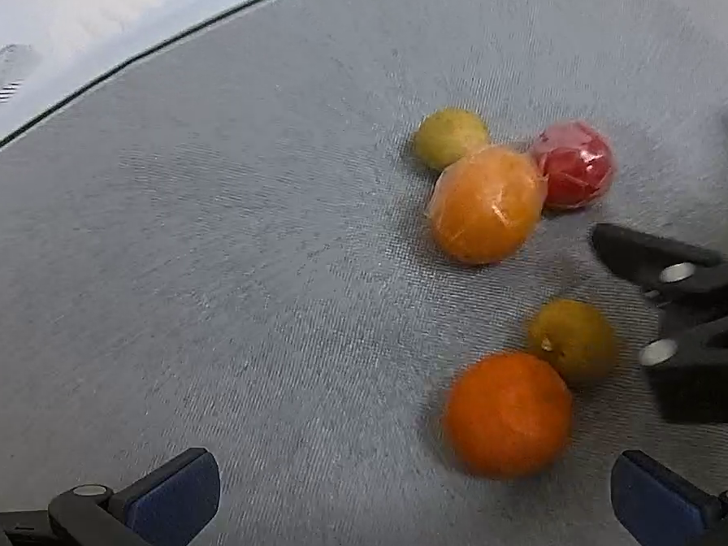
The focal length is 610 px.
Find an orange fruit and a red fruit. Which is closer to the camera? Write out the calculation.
Orange fruit: at (507, 420), depth ≈ 15.9 cm
Red fruit: at (574, 160), depth ≈ 19.5 cm
Comparison: 15.9 < 19.5
Closer to the camera: orange fruit
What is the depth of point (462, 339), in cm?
19.2
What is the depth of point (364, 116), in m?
0.230
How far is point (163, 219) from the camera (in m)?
0.214
